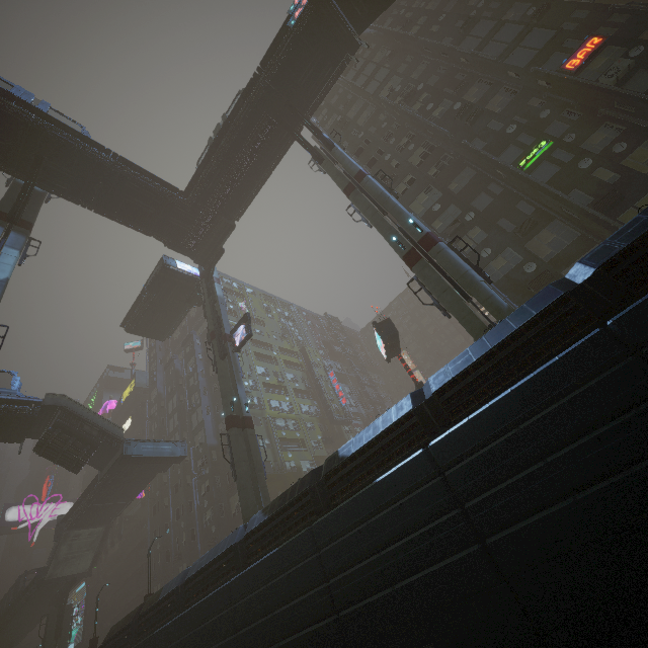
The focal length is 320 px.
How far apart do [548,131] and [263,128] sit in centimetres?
2179

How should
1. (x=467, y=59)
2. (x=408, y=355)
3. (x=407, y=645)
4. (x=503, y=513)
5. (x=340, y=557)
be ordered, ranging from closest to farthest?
(x=503, y=513) → (x=407, y=645) → (x=340, y=557) → (x=467, y=59) → (x=408, y=355)

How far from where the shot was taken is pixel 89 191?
27500mm

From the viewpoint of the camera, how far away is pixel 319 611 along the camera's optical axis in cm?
1151

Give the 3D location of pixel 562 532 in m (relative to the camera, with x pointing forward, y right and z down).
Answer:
(7.76, 5.71, 4.98)

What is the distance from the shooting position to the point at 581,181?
61.1 feet

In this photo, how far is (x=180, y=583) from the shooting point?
1862cm

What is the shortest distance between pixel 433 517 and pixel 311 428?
3970 cm

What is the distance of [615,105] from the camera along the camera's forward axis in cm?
1938

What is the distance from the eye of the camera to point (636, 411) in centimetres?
749

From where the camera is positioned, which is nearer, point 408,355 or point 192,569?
point 192,569

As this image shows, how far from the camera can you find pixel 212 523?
33125 millimetres

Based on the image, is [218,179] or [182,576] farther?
[218,179]

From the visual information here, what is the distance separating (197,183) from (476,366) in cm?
2974

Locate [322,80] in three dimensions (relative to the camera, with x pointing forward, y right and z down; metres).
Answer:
(27.75, -0.13, -20.86)

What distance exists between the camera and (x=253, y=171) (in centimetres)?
3102

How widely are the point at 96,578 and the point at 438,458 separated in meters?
69.2

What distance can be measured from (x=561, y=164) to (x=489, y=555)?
71.1 feet

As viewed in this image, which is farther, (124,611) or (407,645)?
(124,611)

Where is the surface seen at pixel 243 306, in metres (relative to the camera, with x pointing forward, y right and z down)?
(59.09, -14.68, -3.23)

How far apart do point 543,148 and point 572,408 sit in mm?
19507

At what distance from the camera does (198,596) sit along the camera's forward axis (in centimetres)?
1684

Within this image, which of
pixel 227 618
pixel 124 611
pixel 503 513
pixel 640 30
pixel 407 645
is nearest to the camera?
pixel 503 513
